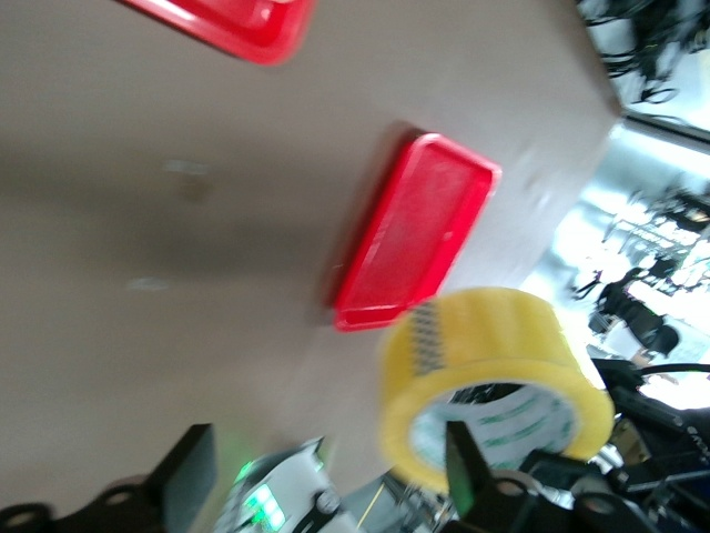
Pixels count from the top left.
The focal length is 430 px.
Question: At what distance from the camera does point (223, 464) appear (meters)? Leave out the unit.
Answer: 0.735

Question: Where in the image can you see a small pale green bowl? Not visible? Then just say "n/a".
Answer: n/a

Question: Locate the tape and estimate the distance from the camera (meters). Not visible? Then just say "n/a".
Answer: (488, 349), 0.187 meters

